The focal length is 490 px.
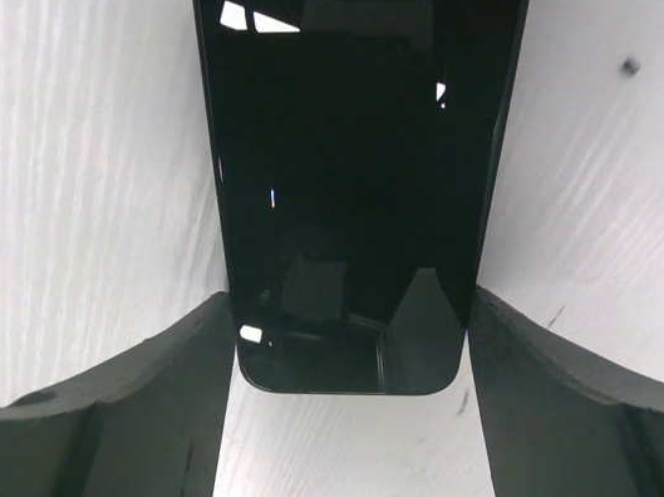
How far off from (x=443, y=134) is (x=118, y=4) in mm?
82

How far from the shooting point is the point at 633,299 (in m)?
0.149

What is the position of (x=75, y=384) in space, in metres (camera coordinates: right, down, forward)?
(-0.044, 0.023, 0.085)

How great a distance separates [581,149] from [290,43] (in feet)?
0.262

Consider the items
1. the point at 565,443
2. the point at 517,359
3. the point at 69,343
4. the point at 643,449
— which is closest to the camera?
the point at 643,449

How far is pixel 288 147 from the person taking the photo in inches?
4.87

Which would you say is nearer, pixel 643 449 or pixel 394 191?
pixel 643 449

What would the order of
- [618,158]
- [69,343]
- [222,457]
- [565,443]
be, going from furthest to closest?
[222,457], [69,343], [618,158], [565,443]

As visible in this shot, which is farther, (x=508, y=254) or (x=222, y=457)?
(x=222, y=457)

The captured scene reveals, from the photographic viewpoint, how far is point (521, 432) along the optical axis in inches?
3.84

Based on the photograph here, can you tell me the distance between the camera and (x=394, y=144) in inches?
4.81

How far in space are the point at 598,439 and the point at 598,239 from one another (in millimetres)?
88

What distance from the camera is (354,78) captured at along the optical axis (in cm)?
11.4

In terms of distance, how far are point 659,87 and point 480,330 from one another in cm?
7.6

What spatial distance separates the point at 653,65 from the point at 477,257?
0.212 feet

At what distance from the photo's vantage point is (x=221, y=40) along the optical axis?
0.112 m

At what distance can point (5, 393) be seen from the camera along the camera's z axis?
0.182 m

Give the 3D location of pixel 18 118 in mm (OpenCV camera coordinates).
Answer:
(-81, -34, 129)

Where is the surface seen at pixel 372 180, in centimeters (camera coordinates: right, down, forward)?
(1.1, -1.8, 12.7)

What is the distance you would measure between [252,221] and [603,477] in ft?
0.325

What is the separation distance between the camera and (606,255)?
0.464 ft

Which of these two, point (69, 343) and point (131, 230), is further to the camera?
point (69, 343)

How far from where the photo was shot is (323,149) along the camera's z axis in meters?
0.124
